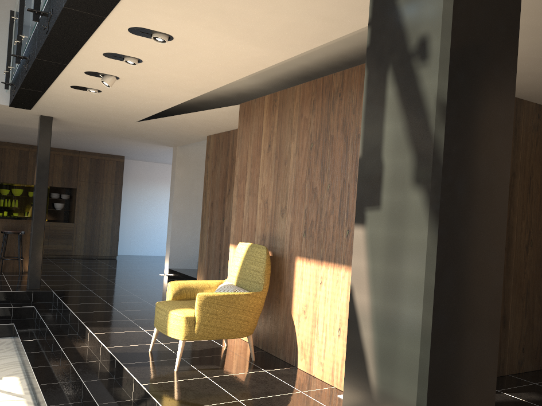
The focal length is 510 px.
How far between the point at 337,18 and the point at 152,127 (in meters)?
5.50

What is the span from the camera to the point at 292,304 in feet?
15.9

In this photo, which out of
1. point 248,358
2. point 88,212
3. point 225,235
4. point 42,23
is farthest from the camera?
point 88,212

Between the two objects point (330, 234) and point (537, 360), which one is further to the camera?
point (537, 360)

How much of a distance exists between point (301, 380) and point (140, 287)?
505 cm

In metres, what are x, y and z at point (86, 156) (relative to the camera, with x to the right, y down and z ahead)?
(-4.67, -1.19, 12.85)

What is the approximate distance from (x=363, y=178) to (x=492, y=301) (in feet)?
0.93

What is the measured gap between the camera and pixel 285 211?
199 inches

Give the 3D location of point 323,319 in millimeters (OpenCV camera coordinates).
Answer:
(454, 1011, 4418)

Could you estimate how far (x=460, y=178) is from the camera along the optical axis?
762mm

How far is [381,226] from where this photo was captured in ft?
2.70

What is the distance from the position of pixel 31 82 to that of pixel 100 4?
277 centimetres

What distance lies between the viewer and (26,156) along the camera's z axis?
39.8ft

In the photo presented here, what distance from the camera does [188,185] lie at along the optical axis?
1068 cm

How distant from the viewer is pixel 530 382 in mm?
4766

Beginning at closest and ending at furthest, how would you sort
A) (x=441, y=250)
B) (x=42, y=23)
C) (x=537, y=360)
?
(x=441, y=250) < (x=42, y=23) < (x=537, y=360)

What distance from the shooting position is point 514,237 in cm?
498

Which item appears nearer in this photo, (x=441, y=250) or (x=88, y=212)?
(x=441, y=250)

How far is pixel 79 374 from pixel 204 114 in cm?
367

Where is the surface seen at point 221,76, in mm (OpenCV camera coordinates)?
(-475, -1215, 4903)

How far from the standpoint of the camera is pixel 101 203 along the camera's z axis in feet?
42.8

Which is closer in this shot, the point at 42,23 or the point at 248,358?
the point at 42,23

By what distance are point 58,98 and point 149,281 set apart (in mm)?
4172
